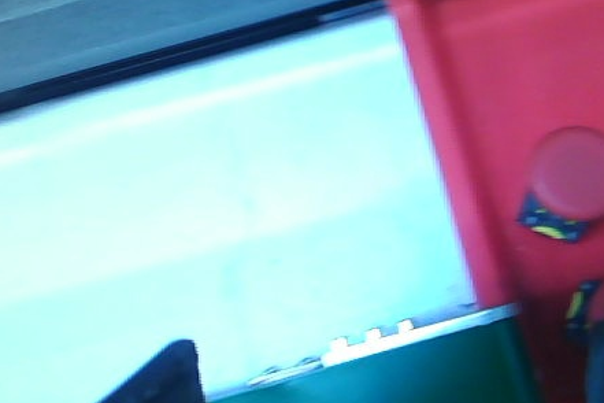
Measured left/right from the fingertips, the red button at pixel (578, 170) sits 0.071 m to the right.
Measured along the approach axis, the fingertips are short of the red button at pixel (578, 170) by 0.145 m.
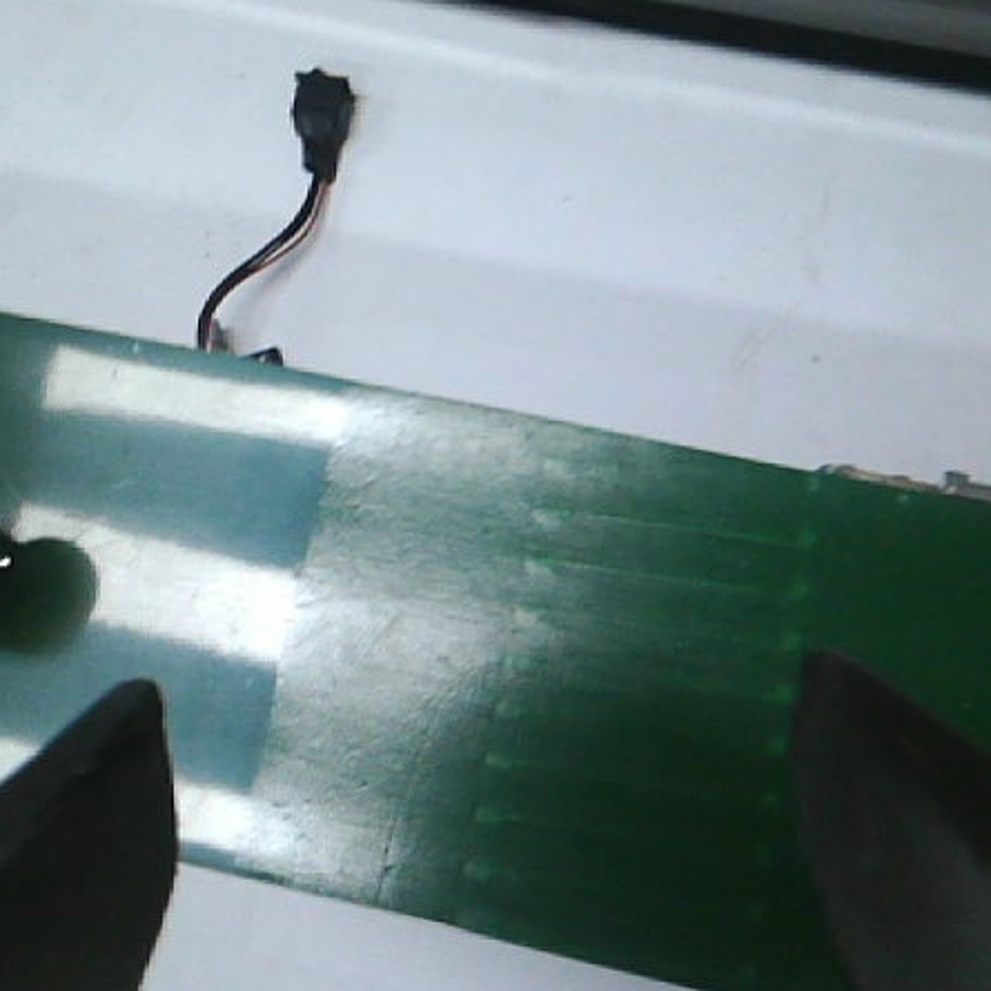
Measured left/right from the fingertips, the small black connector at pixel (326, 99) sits 0.053 m to the left.
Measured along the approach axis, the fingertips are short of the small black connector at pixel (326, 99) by 0.321 m.
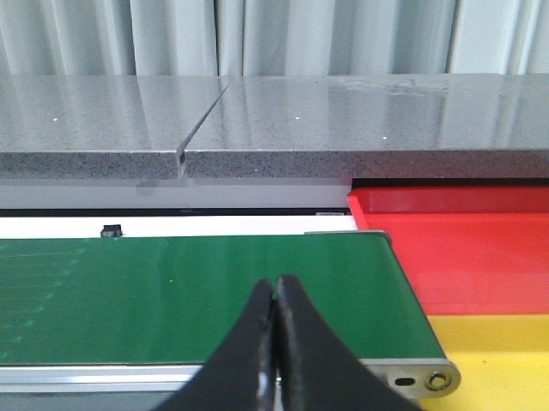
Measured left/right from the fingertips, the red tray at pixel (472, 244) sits 0.228 m to the right.
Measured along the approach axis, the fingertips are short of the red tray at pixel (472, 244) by 0.334 m.
